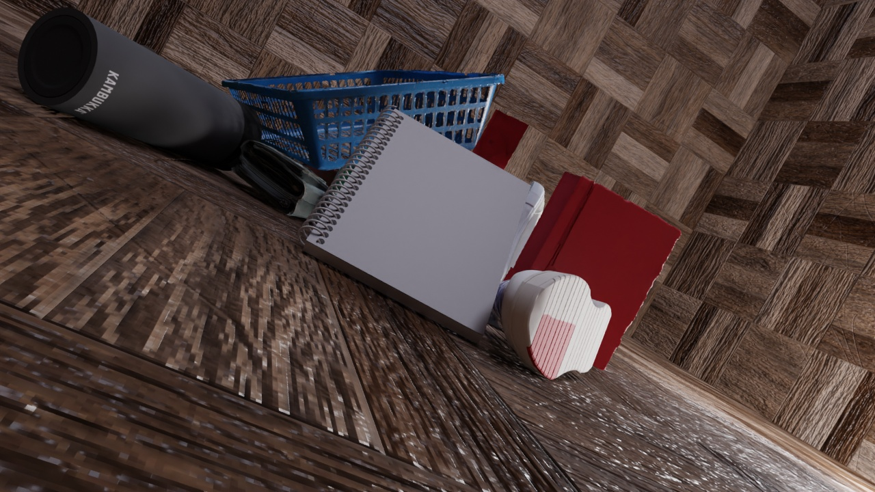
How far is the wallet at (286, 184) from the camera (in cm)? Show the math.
Edge pixels: (240, 154), (316, 204)
True size across the view ~ 10.6 cm
Size in the image = sqrt((316 - 240)**2 + (204 - 154)**2) = 91 px
Focal length ~ 630 px
Depth = focal length * true size / size in the image = 630 * 10.6 / 91 = 73.4 cm
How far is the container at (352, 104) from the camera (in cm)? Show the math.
Edge pixels: (233, 97), (504, 80)
True size across the view ~ 35.1 cm
Size in the image = sqrt((504 - 233)**2 + (97 - 80)**2) = 272 px
Depth = focal length * true size / size in the image = 630 * 35.1 / 272 = 81.3 cm
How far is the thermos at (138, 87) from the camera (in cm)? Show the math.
Edge pixels: (23, 40), (238, 157)
True size across the view ~ 24.1 cm
Size in the image = sqrt((238 - 23)**2 + (157 - 40)**2) = 245 px
Depth = focal length * true size / size in the image = 630 * 24.1 / 245 = 62.0 cm
